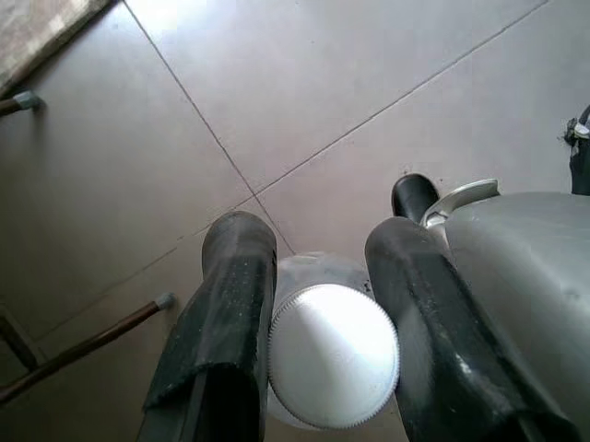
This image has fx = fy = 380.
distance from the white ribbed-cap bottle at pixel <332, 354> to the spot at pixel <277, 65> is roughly 0.614 meters
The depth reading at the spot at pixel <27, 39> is 0.645 meters.
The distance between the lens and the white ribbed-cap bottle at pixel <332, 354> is 0.072 meters.
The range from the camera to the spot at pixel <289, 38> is 0.607 meters.
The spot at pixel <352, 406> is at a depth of 0.071 meters.
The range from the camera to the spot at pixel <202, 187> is 0.680 meters.
